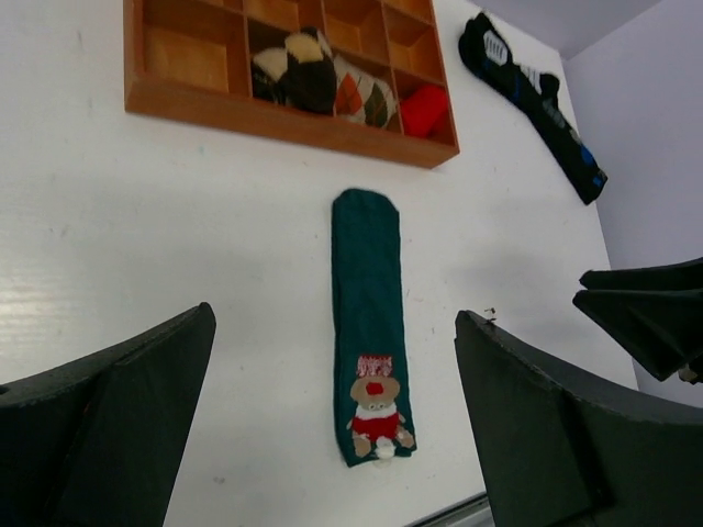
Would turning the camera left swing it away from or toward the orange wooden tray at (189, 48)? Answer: Toward
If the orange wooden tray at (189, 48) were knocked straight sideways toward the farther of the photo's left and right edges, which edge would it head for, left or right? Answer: Right
